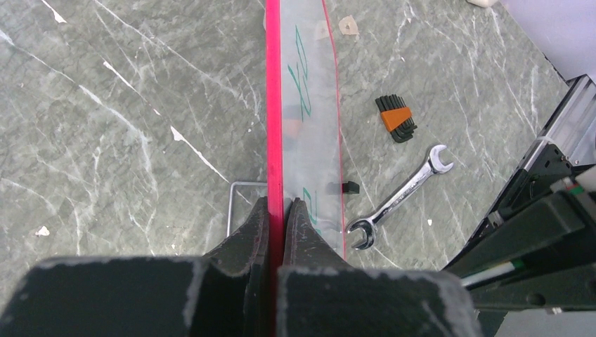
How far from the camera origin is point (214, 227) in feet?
1.25

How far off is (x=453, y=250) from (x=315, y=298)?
0.52 m

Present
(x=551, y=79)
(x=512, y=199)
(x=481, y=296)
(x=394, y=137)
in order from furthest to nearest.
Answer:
(x=551, y=79) > (x=512, y=199) > (x=394, y=137) > (x=481, y=296)

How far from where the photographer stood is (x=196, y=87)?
39.5 cm

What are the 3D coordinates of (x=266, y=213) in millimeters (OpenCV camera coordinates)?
(-12, 16, 117)

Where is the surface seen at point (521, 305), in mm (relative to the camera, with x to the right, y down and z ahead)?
(139, 84, 186)

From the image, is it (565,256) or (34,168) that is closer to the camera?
(565,256)

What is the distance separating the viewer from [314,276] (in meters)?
0.03

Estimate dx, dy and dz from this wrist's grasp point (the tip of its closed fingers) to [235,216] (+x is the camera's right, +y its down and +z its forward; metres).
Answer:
(-0.073, 0.042, 0.239)

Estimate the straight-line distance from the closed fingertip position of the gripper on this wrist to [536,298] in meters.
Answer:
0.17

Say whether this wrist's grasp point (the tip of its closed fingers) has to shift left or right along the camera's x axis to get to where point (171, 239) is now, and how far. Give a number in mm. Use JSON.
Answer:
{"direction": "left", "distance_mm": 145}

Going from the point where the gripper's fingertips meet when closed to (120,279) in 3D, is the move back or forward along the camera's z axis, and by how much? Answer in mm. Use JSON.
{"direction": "back", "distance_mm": 117}

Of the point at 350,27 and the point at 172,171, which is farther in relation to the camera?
the point at 350,27

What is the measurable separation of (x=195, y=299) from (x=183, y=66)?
415mm

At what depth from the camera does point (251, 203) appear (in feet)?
1.30

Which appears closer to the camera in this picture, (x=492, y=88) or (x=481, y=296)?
(x=481, y=296)

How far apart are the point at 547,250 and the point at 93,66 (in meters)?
0.48

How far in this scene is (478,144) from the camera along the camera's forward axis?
513 mm

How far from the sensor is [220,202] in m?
0.39

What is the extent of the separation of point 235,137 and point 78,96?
7.46 inches

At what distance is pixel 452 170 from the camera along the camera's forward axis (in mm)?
491

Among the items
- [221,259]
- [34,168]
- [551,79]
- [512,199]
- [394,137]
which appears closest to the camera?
[221,259]

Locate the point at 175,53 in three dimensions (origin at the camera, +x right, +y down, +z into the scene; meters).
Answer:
(-0.159, -0.153, 0.393)

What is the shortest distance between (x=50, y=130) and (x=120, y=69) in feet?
0.35

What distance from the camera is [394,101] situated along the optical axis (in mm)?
469

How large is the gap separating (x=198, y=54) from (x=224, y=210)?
20.9cm

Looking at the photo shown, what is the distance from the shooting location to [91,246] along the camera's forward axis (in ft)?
1.12
